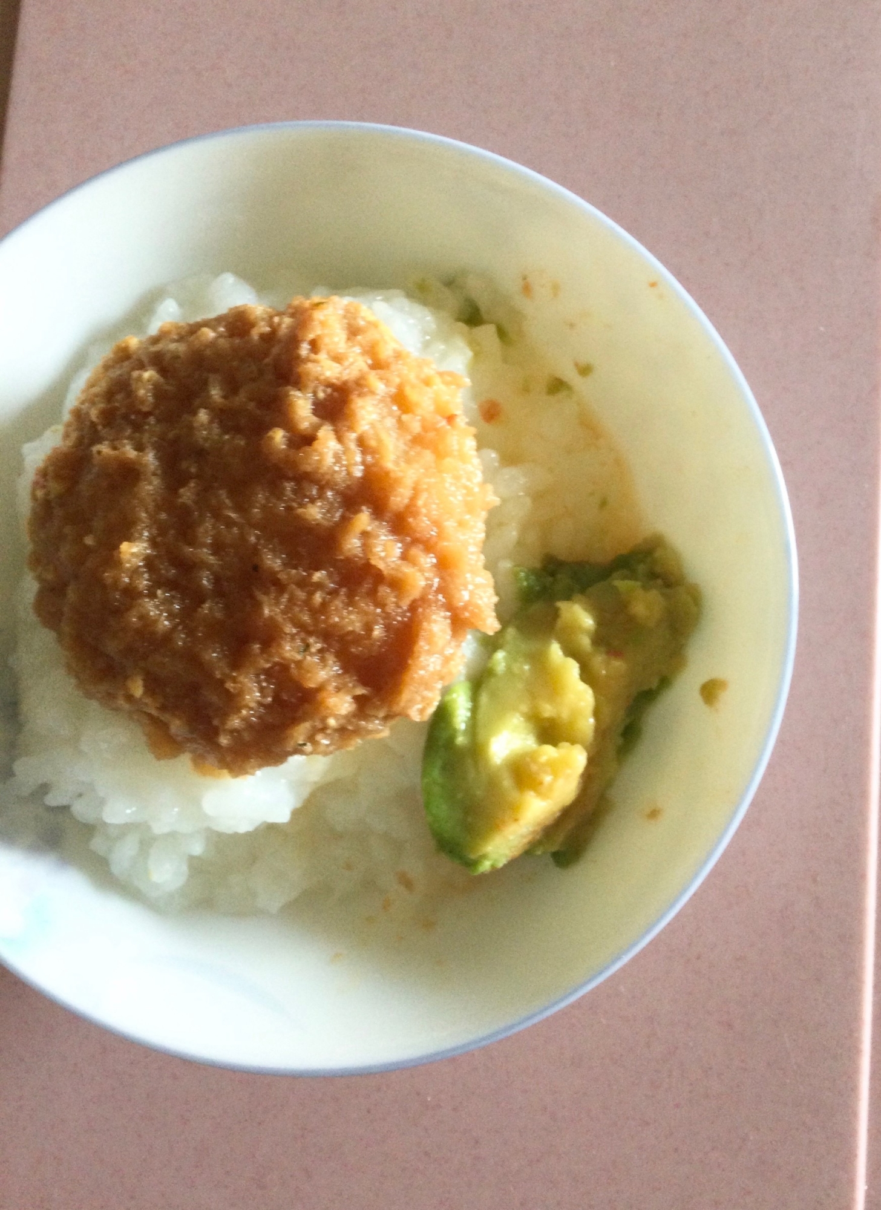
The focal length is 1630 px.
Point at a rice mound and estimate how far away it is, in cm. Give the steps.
Location: (358, 781)
Opposite edges: (135, 888), (542, 360)
Apparent size = √((542 - 135)² + (888 - 360)²) = 667 px
Real size ≈ 8.5 cm
Distance = focal length · real size / apparent size = 1630 · 8.5 / 667 = 20.8 cm
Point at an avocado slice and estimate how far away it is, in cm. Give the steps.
Location: (555, 705)
Opposite edges: (454, 858), (664, 541)
Apparent size = √((664 - 454)² + (858 - 541)²) = 380 px
Real size ≈ 4.5 cm
Distance = focal length · real size / apparent size = 1630 · 4.5 / 380 = 19.3 cm
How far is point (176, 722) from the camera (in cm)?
18.6
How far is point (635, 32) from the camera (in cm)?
22.2
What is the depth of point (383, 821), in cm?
20.7
